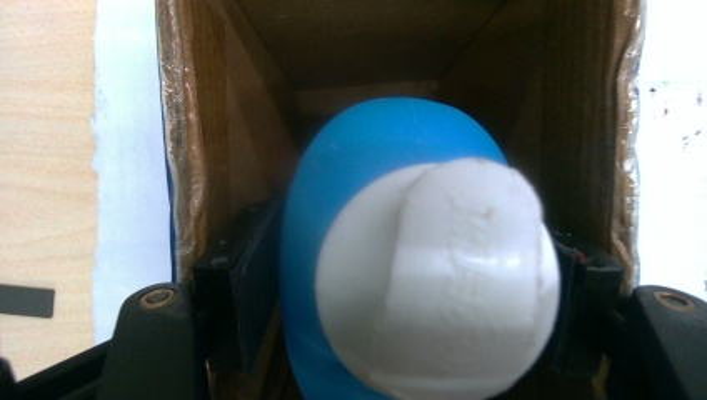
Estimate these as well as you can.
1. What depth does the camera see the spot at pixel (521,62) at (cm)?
Somewhere near 11.6 cm.
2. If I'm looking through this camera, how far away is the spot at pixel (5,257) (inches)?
Close to 10.3 in.
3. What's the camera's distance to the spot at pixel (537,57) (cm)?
Roughly 10.6 cm from the viewpoint.
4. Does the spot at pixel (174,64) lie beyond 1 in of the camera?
yes
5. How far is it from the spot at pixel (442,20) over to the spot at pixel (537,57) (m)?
approx 0.047 m
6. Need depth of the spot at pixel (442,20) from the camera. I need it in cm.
14.0 cm.
